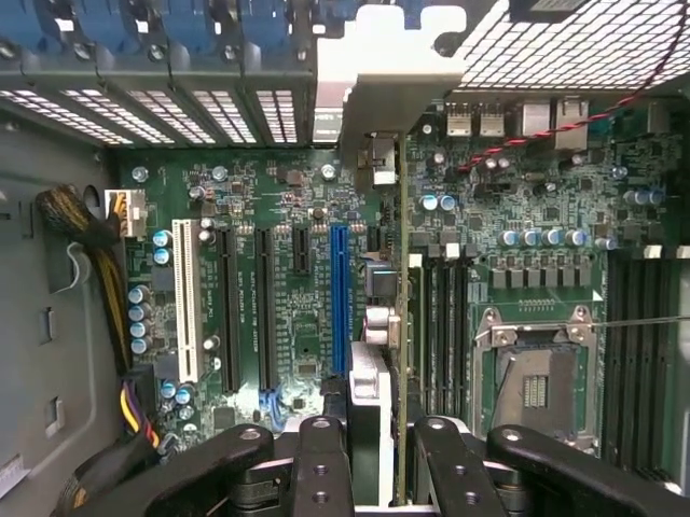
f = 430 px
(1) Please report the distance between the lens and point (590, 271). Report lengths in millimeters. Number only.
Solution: 242
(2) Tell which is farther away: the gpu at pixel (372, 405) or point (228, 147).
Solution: point (228, 147)
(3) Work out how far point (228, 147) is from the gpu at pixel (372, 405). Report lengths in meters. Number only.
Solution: 0.16
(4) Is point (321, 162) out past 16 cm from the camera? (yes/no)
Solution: Yes.
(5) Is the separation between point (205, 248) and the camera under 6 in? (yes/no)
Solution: No.
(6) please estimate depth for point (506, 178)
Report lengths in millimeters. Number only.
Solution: 240
